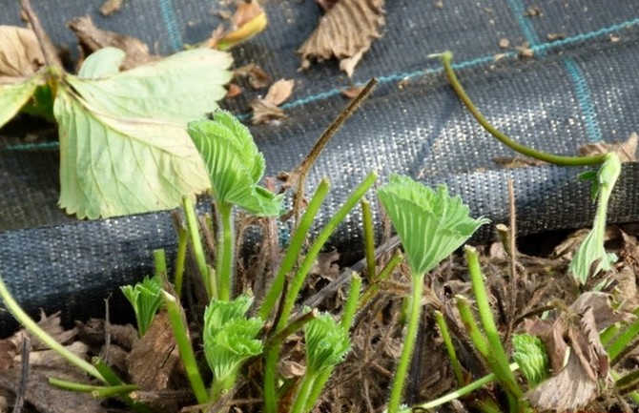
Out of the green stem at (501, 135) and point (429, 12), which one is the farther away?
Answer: Point (429, 12).
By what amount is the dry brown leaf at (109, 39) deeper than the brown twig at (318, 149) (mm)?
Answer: 194 millimeters.
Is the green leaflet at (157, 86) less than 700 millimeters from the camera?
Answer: Yep.
